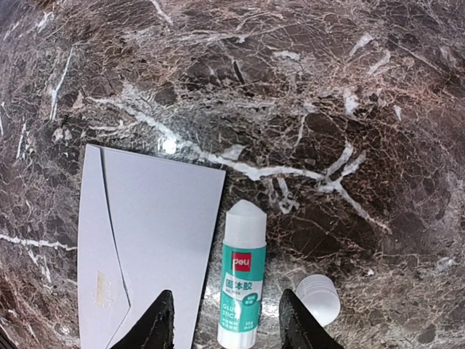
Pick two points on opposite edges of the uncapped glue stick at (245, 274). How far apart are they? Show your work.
Real span ~ 2.3 cm
Opposite edges: (221, 273), (264, 276)
Span in pixels = sqrt((264 - 221)**2 + (276 - 273)**2) = 43 px
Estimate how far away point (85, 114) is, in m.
0.172
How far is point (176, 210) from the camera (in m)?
0.150
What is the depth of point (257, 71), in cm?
14.0
